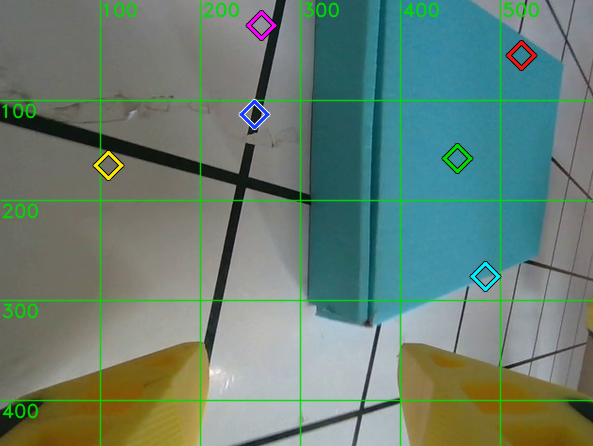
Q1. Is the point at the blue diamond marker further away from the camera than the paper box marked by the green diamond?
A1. Nope.

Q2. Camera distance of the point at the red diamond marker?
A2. Roughly 0.194 meters.

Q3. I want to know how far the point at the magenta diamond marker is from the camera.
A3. Roughly 0.125 meters.

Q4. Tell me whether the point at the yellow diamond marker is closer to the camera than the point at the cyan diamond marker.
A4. Yep.

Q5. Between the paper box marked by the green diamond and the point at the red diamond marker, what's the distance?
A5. Roughly 0.081 meters.

